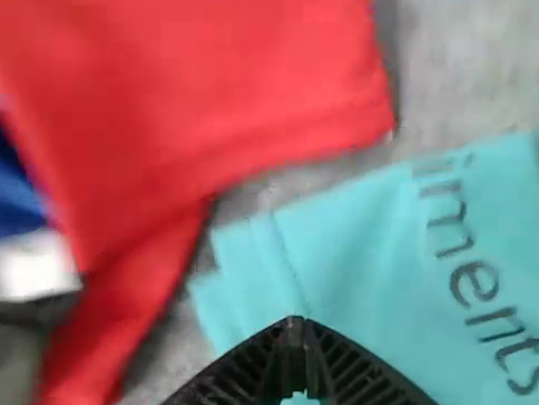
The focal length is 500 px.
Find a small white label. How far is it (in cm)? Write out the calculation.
Pixel: (30, 266)
Endpoints: (23, 234), (38, 298)
Size in pixels = sqrt((38 - 23)^2 + (298 - 234)^2) = 66 px
Real size ≈ 1.8 cm
Distance from the camera = focal length * real size / size in pixels = 500 * 1.8 / 66 = 13.6 cm
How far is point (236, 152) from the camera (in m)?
0.16
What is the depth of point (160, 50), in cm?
14.9
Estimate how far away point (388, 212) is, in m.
0.16
